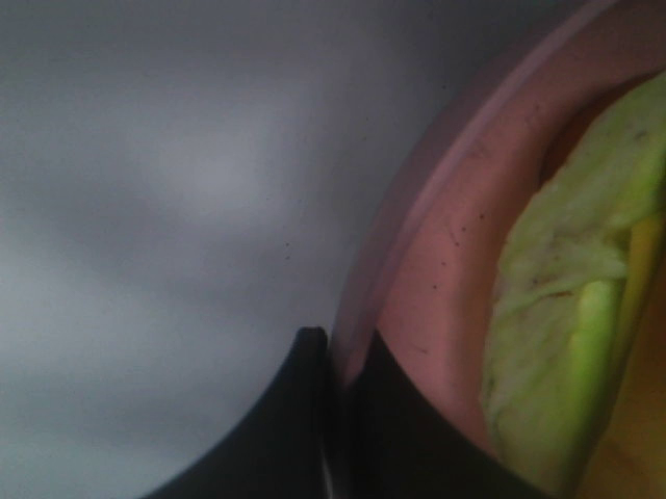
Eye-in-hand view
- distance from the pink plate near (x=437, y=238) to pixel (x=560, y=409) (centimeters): 4.7
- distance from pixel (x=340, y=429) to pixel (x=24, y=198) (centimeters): 14.1
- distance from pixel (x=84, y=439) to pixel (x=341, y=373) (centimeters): 15.9
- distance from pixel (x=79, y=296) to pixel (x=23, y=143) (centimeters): 5.7
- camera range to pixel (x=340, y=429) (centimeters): 9.7
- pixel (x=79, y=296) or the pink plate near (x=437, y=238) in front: pink plate near (x=437, y=238)
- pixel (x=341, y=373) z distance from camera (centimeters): 9.9
